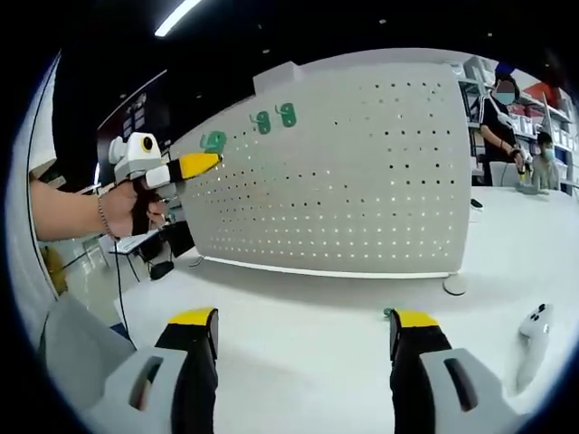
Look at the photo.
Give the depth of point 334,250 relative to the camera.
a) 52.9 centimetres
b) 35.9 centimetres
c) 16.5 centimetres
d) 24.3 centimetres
b
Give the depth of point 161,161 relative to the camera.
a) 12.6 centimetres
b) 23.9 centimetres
b
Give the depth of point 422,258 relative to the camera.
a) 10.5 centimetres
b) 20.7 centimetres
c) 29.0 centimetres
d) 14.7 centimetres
c
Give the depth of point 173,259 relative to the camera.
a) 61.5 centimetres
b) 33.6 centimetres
a
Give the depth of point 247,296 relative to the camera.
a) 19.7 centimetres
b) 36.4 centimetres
b
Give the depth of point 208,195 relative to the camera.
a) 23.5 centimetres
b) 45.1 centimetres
b
